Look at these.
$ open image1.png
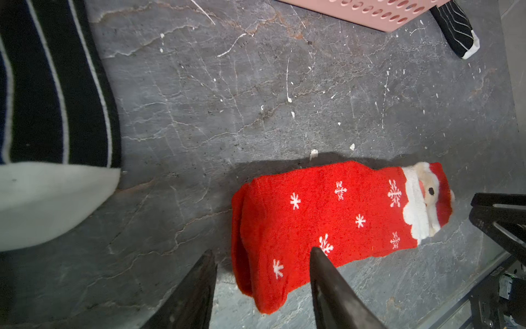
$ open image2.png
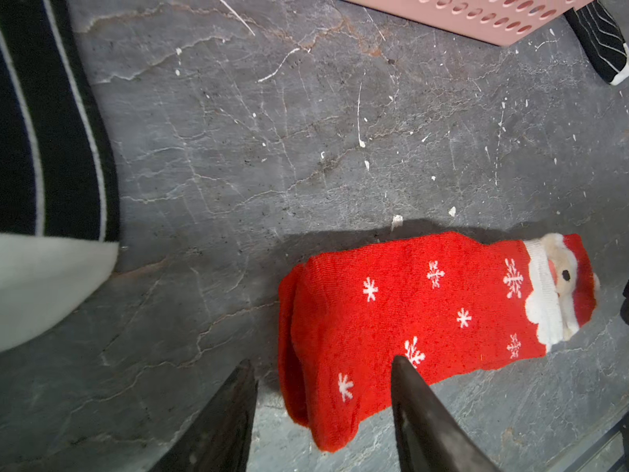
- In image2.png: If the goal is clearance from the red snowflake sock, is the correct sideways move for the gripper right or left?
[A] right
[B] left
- B
